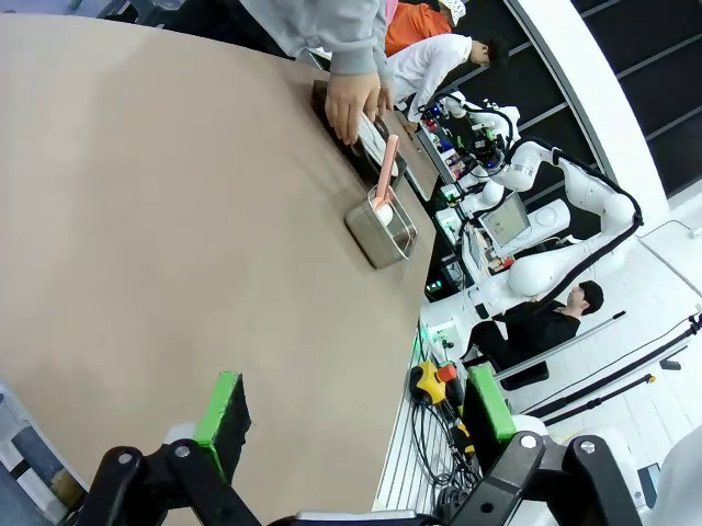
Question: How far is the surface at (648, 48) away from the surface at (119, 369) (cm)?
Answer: About 525.5 cm

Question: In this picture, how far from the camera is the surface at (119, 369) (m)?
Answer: About 0.216 m

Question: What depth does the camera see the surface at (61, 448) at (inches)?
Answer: About 6.3 in

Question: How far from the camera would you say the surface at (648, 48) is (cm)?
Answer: About 308.6 cm

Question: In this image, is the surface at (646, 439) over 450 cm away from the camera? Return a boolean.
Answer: False

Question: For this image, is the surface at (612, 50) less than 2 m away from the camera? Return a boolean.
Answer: False

